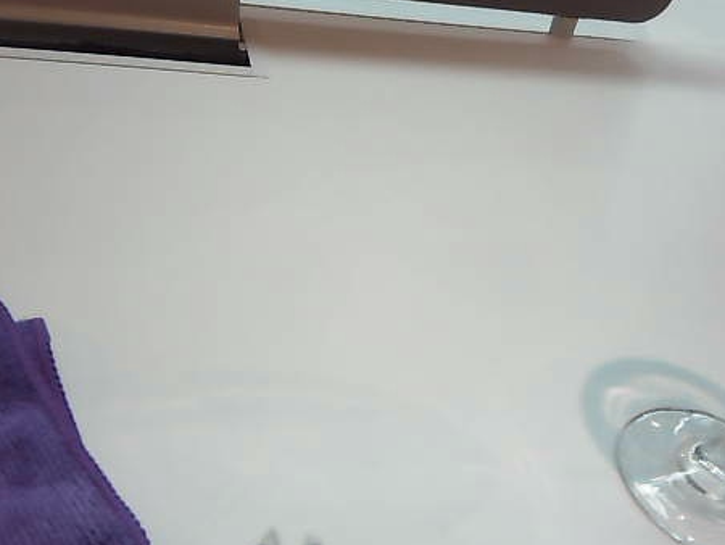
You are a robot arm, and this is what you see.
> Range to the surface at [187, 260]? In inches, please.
13.5
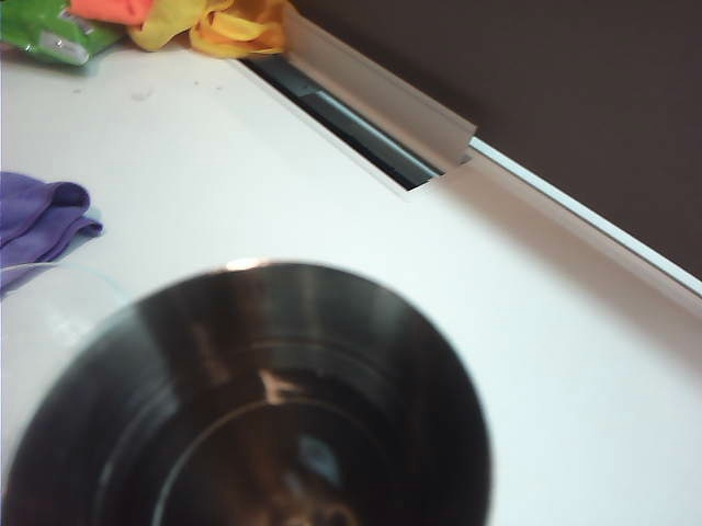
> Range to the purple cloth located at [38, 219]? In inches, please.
16.9
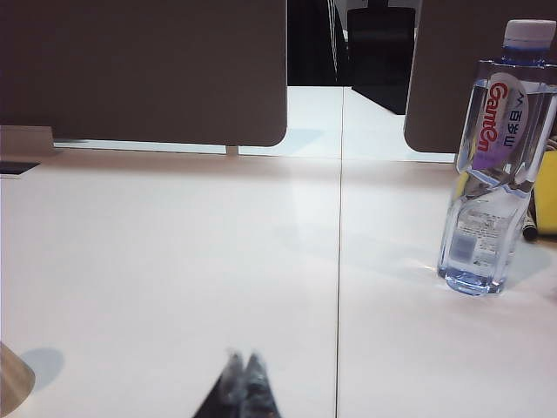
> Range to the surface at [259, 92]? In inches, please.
25.9
